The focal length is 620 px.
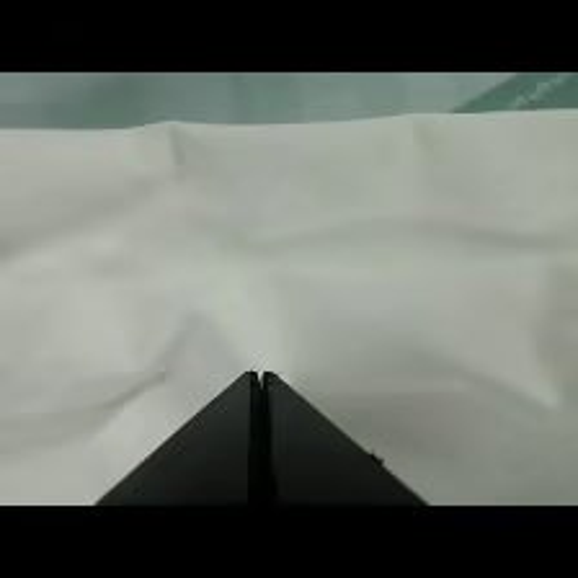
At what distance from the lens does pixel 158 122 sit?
240 millimetres

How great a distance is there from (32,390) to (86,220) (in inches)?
2.49

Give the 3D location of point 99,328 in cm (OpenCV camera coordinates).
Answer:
(-6.3, 1.1, 22.9)

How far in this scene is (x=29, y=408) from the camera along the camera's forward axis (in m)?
0.21

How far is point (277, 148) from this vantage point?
0.905 ft

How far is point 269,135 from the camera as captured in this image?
0.899ft

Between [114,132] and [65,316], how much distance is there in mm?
70

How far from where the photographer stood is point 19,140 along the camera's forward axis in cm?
20.9

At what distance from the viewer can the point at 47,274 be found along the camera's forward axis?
218 mm

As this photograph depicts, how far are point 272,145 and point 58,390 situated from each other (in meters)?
0.14

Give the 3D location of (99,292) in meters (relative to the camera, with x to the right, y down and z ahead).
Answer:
(-0.063, -0.002, 0.230)

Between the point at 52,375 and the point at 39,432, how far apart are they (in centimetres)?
2.0

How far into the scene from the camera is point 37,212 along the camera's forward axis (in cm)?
21.3

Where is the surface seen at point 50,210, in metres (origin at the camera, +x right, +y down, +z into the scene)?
(-0.076, -0.031, 0.216)

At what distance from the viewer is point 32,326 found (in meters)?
0.22

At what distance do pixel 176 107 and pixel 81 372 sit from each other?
109 millimetres

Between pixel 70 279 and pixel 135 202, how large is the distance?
1.51 inches

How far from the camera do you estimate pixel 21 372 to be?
0.699 ft
